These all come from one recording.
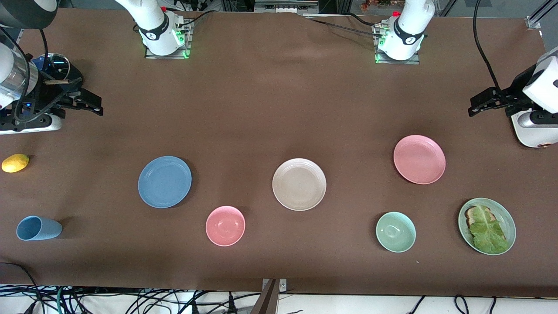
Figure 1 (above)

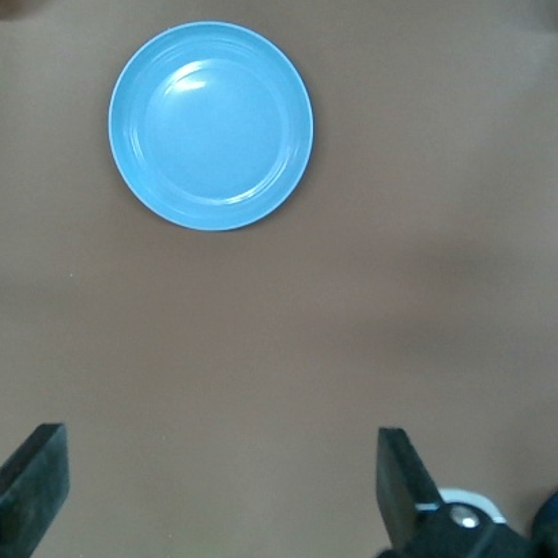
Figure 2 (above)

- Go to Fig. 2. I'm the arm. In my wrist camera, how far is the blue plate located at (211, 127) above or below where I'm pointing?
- 138 mm up
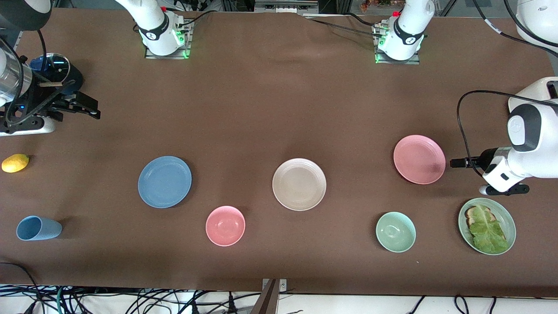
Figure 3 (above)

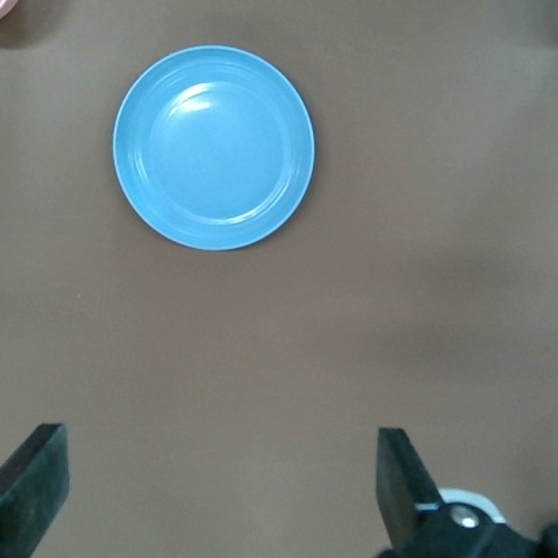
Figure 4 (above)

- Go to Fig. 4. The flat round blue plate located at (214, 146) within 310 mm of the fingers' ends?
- No
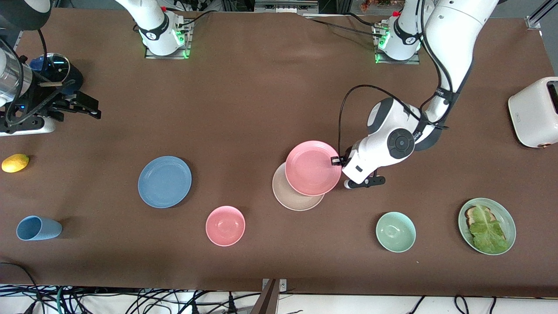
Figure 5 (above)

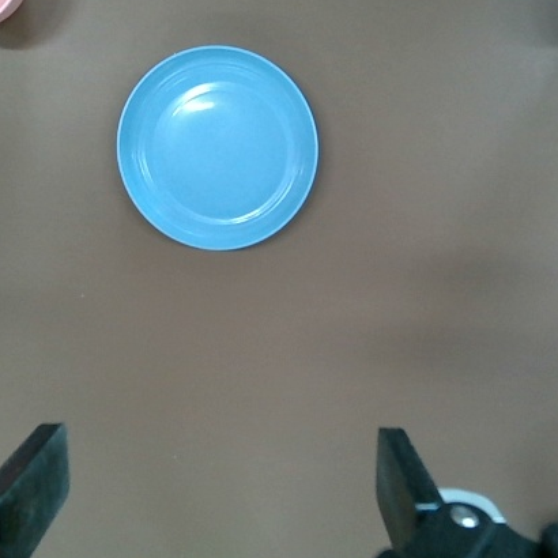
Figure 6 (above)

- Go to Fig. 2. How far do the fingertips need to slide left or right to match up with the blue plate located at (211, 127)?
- 36 mm left
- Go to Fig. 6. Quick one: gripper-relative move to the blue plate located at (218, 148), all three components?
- 30 mm left; 118 mm up; 387 mm forward
